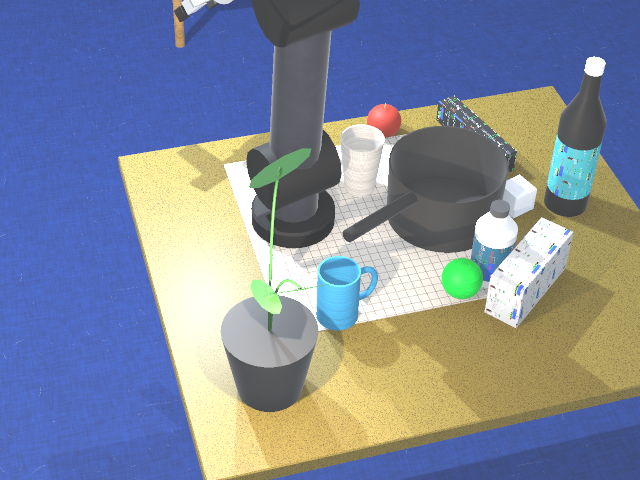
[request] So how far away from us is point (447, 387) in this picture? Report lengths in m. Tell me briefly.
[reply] 1.89 meters from the camera.
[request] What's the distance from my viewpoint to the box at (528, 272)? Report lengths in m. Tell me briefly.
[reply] Close to 1.95 meters.
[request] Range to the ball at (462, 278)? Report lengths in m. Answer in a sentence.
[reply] I'd estimate 1.97 meters.
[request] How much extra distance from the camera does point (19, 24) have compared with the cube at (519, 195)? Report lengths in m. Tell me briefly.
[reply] 1.69 meters behind.
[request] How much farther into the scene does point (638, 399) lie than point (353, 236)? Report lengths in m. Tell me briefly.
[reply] Roughly 0.91 meters farther from the camera.
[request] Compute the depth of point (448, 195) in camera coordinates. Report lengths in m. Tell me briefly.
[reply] Roughly 2.20 meters from the viewpoint.
